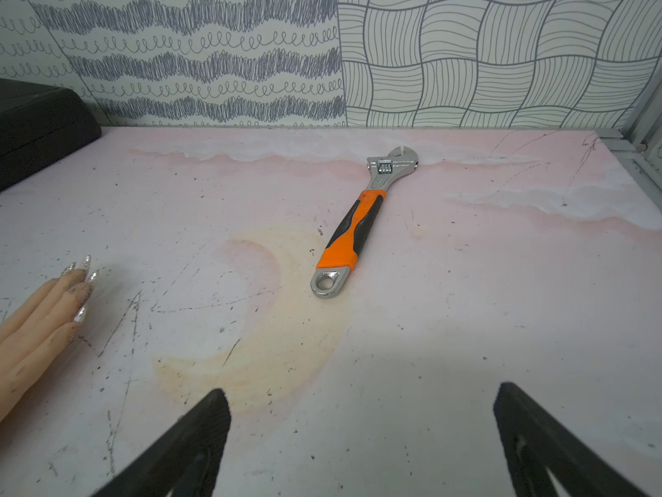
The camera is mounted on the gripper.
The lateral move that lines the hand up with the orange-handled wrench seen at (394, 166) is 36 millimeters right.
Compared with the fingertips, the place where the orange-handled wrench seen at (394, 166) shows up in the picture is higher.
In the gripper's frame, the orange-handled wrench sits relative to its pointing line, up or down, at 23 millimeters up.
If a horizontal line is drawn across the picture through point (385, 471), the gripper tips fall above it.
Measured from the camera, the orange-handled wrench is 301 millimeters away.
